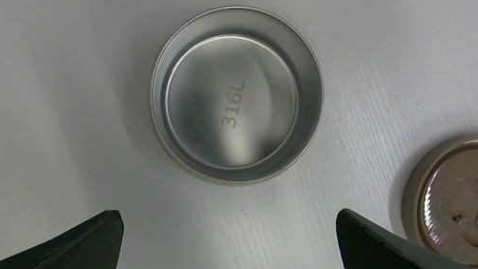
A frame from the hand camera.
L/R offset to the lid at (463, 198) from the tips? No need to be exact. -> Estimate: 0.19 m to the right.
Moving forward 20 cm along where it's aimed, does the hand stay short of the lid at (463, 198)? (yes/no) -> No.
